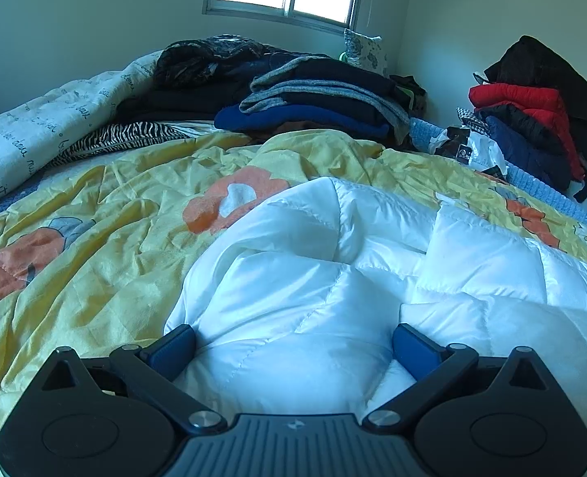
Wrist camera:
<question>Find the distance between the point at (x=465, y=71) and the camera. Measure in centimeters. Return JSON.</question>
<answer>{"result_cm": 171.8}</answer>
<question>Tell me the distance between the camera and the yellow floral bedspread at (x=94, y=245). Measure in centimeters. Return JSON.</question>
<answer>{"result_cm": 20.1}</answer>
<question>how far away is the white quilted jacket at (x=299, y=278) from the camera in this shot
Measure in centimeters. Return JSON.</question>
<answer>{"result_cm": 12.2}</answer>
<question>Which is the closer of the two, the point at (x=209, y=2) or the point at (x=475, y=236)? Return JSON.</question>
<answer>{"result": "point at (x=475, y=236)"}</answer>
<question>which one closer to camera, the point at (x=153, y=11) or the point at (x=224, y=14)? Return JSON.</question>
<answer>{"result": "point at (x=153, y=11)"}</answer>
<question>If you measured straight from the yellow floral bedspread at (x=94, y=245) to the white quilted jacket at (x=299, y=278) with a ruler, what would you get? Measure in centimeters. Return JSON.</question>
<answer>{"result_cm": 17.5}</answer>
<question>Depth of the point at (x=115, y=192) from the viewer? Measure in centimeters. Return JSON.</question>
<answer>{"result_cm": 27.8}</answer>
